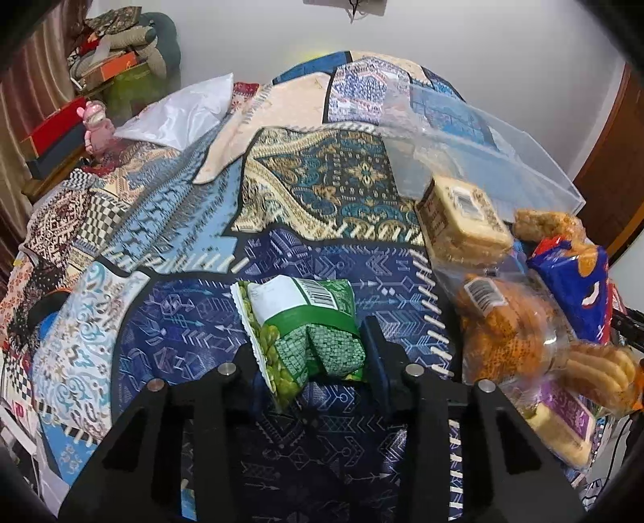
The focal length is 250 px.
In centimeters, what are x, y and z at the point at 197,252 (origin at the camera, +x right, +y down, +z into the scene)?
(-8.9, -0.5, 16.1)

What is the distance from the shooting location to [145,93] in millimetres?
845

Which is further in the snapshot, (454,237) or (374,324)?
(454,237)

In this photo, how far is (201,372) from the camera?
0.11 meters

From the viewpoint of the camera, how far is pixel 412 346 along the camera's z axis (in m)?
0.12

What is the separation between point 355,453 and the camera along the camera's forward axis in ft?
0.28

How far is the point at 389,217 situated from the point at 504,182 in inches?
4.76

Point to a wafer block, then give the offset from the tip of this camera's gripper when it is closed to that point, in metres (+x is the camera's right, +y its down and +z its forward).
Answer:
(463, 217), offset (0.093, -0.062, 0.012)

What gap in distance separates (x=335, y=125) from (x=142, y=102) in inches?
39.99

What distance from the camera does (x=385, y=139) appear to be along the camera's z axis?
0.851 ft

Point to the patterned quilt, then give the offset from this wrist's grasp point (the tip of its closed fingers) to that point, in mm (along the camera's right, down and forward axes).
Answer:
(193, 314), offset (-77, -2, 2)

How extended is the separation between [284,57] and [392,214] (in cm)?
137.4

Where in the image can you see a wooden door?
(616, 177)

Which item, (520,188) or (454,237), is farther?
(520,188)

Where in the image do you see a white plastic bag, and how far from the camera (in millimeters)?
[177, 117], 580 millimeters

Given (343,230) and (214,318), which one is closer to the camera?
(214,318)

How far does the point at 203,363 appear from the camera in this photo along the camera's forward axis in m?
0.12

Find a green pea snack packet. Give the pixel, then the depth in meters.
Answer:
[302,326], 0.086 meters

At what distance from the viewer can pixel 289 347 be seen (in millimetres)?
84

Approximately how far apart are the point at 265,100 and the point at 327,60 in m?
0.31

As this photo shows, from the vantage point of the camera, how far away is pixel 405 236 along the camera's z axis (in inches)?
6.88

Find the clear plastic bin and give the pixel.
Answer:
(483,153)

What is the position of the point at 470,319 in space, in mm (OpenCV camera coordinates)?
(77, 31, 111)
